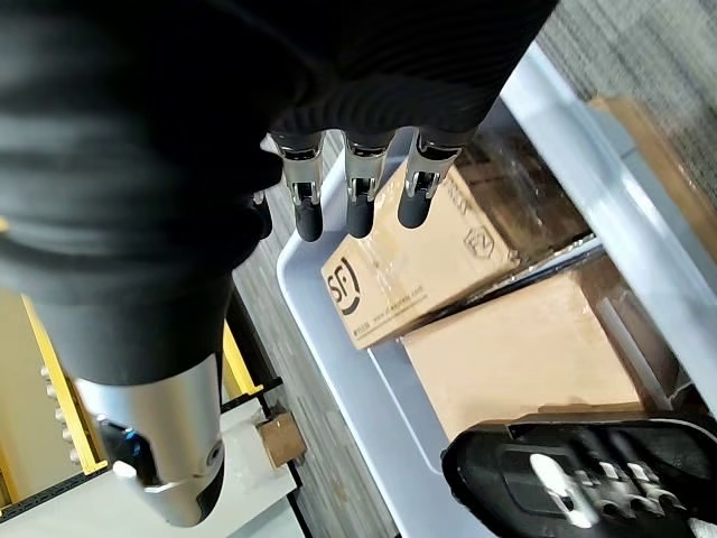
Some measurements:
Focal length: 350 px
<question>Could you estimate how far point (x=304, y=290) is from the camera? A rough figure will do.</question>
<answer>Roughly 21 inches from the viewpoint.</answer>
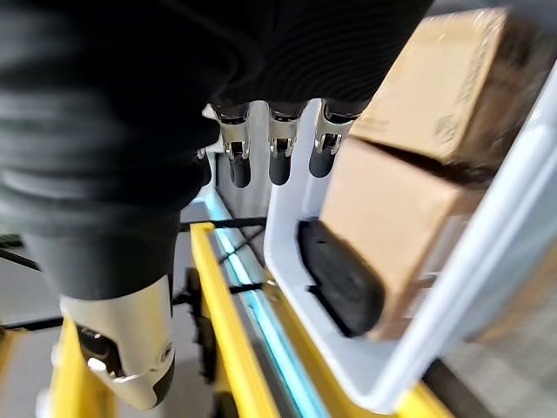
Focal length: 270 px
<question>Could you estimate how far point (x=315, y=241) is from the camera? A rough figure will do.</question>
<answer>Roughly 22 inches from the viewpoint.</answer>
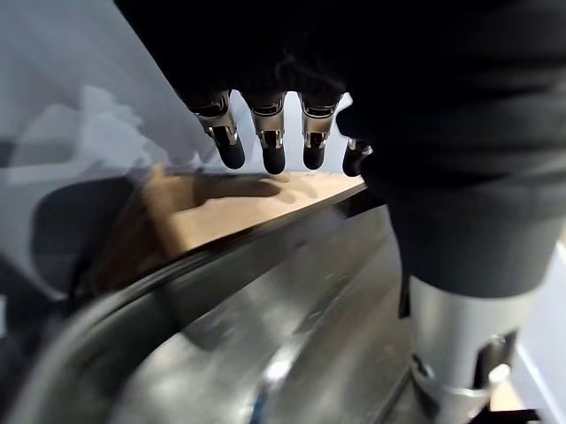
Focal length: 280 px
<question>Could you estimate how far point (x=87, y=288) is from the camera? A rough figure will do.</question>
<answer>Roughly 5 inches from the viewpoint.</answer>
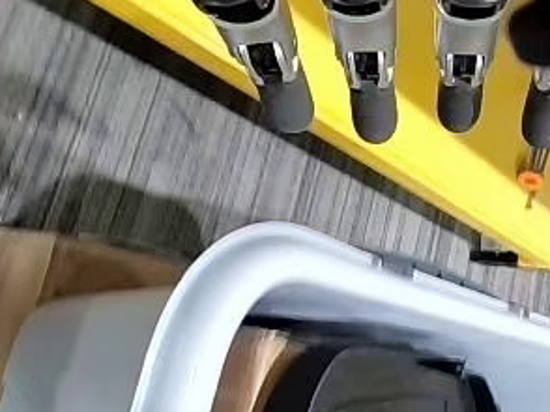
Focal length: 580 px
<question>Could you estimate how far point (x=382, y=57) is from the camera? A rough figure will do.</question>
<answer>Roughly 6 inches from the viewpoint.</answer>
